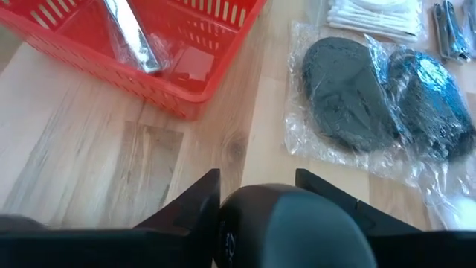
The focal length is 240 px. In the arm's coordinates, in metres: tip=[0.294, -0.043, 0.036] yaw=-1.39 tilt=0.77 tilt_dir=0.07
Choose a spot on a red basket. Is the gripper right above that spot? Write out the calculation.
Red basket: at (63, 26)
Going straight down, the gripper lands at: (247, 197)
Offset right in the image ≈ -0.140 m
Offset up in the image ≈ 0.122 m
Image right, in the arm's axes = (cos(yaw), sin(yaw)) = (cos(-1.39), sin(-1.39)) = (0.180, -0.984)
Image up, in the arm's axes = (-sin(yaw), cos(yaw)) = (0.984, 0.180)
Move = offset right × image right + offset up × image up = -0.140 × (0.180, -0.984) + 0.122 × (0.984, 0.180) = (0.095, 0.160) m
Target = tip + move = (0.294, -0.043) + (0.095, 0.160) = (0.389, 0.117) m
Length of the move = √(0.095² + 0.160²) = 0.186 m
Lined up (within 0.02 m)? 0.186 ≥ 0.02, so no
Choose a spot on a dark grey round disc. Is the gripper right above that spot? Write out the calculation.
Dark grey round disc: at (344, 92)
Going straight down, the gripper lands at: (247, 197)
Offset right in the image ≈ 0.071 m
Offset up in the image ≈ 0.073 m
Image right, in the arm's axes = (cos(yaw), sin(yaw)) = (cos(-1.39), sin(-1.39)) = (0.180, -0.984)
Image up, in the arm's axes = (-sin(yaw), cos(yaw)) = (0.984, 0.180)
Move = offset right × image right + offset up × image up = 0.071 × (0.180, -0.984) + 0.073 × (0.984, 0.180) = (0.085, -0.057) m
Target = tip + move = (0.294, -0.043) + (0.085, -0.057) = (0.379, -0.100) m
Length of the move = √(0.085² + (-0.057)²) = 0.102 m
Lined up (within 0.02 m)? 0.102 ≥ 0.02, so no
